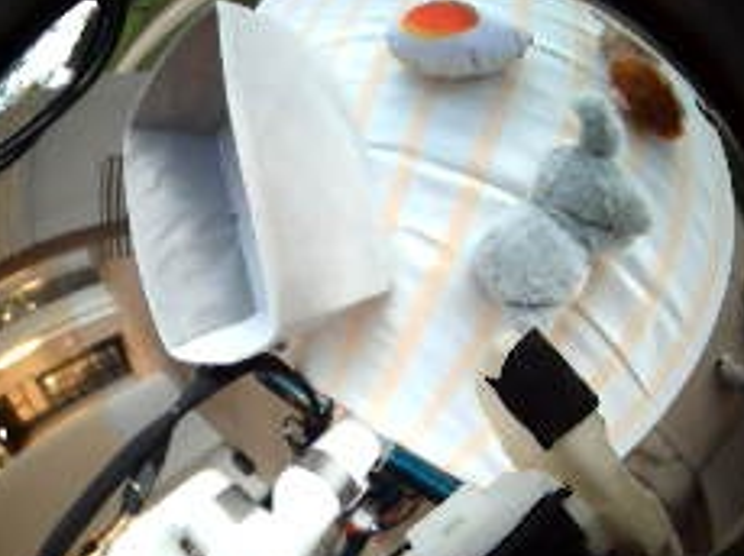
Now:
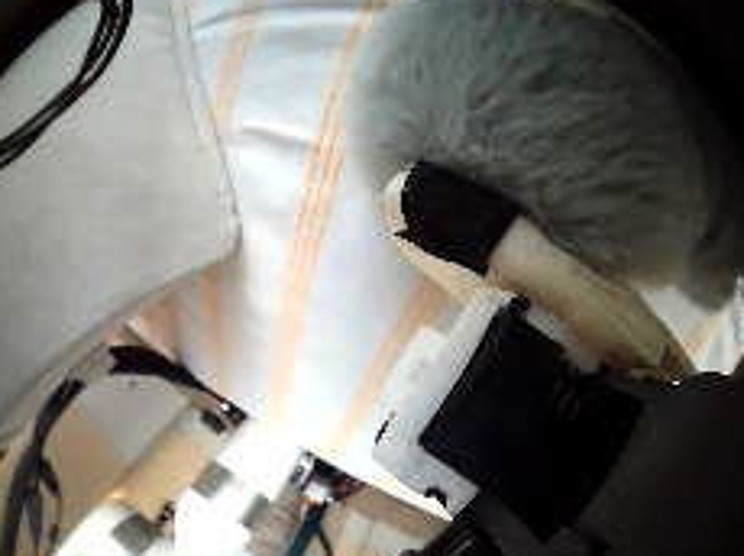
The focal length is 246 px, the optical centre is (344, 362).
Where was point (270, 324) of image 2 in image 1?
[398, 335]
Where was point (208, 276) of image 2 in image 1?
[359, 303]
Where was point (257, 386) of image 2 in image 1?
[370, 381]
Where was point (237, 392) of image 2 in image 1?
[350, 387]
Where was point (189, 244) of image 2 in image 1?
[381, 280]
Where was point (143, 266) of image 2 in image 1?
[368, 285]
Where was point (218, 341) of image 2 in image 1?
[350, 345]
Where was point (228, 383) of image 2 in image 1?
[345, 378]
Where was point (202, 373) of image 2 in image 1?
[318, 373]
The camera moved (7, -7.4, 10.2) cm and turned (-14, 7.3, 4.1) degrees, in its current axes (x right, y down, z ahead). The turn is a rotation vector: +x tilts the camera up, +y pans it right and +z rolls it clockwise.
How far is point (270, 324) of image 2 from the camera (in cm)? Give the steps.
Match in image 1: (398, 335)
Lens distortion: small
With the camera's turn undone = (398, 335) rotated by (14, -7.3, -4.1) degrees = (364, 269)
Shift in x = 364 - 270 = 94 px
Pixels from centre = 364 - 344 = 20 px
Depth = (focal length * move right - pixels from centre * move ahead) / shift = (246 * 7 - 20 * 10.2) / 94 = (1722 - 204) / 94 = 1518 / 94 = 16.1 cm
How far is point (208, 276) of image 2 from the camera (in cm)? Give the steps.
Match in image 1: (359, 303)
Lens distortion: too large to triangulate
Depth ≈ 15.1 cm
